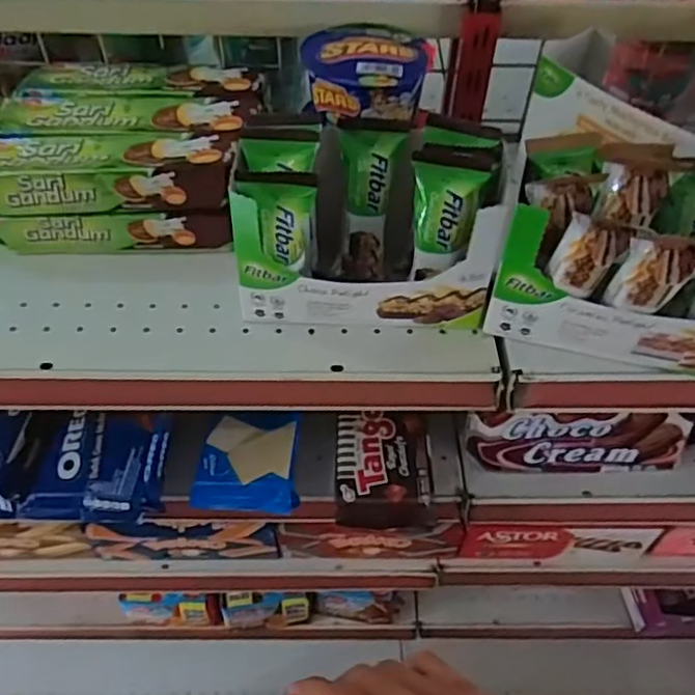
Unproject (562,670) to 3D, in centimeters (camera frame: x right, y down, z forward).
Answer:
(40.7, 61.1, 120.9)

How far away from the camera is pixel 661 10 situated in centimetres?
56.2

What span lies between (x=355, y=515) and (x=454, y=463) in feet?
0.416

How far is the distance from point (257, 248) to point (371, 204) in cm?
9.3

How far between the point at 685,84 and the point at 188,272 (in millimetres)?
520

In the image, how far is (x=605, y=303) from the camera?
1.396 feet

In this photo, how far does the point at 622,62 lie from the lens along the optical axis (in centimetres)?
64.5

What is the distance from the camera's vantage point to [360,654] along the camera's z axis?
1.158m

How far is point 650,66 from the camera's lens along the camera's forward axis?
0.619 m

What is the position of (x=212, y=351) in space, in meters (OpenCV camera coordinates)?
(-0.101, 0.003, 0.478)

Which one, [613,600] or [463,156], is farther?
[613,600]

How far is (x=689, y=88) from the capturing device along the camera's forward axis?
638 mm

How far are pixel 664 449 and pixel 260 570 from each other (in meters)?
0.485

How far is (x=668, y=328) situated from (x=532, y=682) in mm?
1011

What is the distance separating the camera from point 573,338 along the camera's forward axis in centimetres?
45.3

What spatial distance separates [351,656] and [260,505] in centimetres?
73.4

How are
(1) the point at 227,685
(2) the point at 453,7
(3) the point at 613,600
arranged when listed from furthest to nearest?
(1) the point at 227,685
(3) the point at 613,600
(2) the point at 453,7

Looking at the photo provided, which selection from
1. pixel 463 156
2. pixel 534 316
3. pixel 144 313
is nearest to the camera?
pixel 463 156

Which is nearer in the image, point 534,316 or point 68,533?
point 534,316

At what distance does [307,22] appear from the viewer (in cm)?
56.0

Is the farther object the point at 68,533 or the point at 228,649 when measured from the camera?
the point at 228,649

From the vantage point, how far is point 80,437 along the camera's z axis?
1.849 feet

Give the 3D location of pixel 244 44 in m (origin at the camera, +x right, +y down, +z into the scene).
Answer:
(-0.096, -0.282, 0.594)
